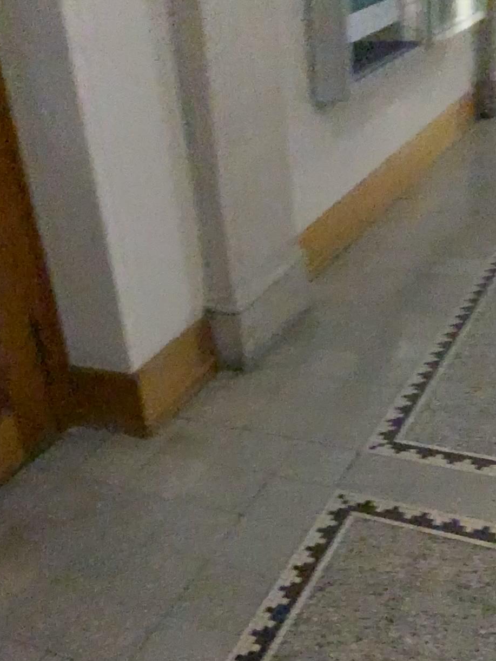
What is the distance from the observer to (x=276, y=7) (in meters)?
3.53

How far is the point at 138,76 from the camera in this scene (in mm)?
2691

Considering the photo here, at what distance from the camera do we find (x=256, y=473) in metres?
2.56

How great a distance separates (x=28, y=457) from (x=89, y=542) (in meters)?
0.53

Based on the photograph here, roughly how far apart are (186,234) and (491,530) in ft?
4.71

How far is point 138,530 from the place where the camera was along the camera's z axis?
2.38m

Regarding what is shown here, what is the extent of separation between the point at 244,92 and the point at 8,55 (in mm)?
991

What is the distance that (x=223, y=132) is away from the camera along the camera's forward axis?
296 cm

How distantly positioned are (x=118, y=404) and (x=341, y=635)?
1.15 metres

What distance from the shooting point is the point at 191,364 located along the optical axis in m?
3.07

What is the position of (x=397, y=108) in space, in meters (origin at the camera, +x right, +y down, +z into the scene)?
(0.87, -1.29, 5.03)

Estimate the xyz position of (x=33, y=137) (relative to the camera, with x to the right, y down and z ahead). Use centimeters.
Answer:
(-61, -55, 250)

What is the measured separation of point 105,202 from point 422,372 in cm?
124

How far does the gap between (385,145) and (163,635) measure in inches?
139

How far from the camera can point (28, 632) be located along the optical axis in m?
2.06

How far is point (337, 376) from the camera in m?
3.05

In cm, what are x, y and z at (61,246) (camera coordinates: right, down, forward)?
(-56, -25, 262)

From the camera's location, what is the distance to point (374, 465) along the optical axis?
8.34ft
